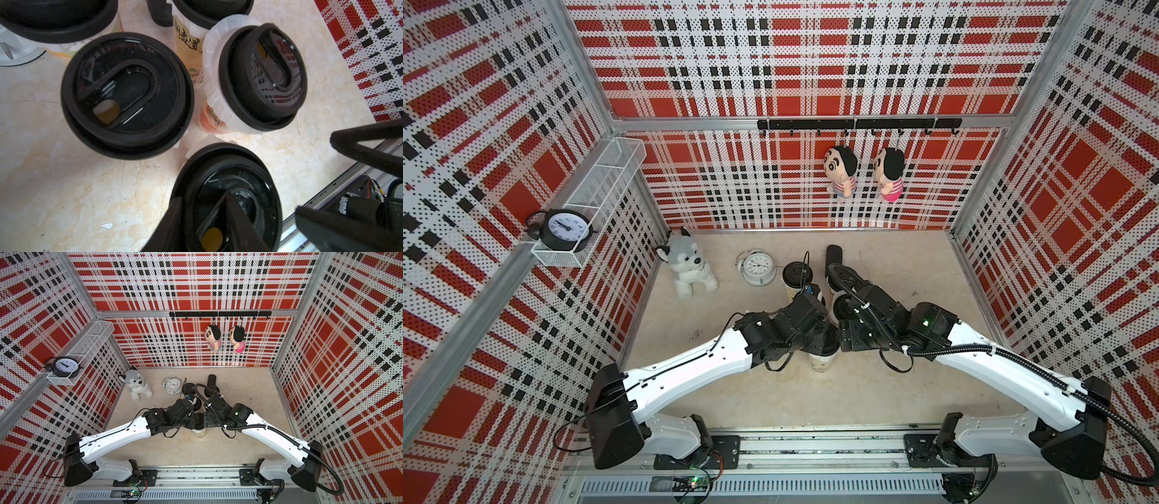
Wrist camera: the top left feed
how far to strafe and how far to raise or lower to aim at the paper at [210, 64]
Roughly is fine. Right 0 in, up 3 in.
In the hand cam, gripper up or down to aim squarely at the cups at [189, 41]? Up.
Along the approach direction, how far is the paper at [210, 64] past the fingertips? Roughly is fine. Approximately 3 in.
Would lining up on the cups at [189, 41] mean heading right? No.
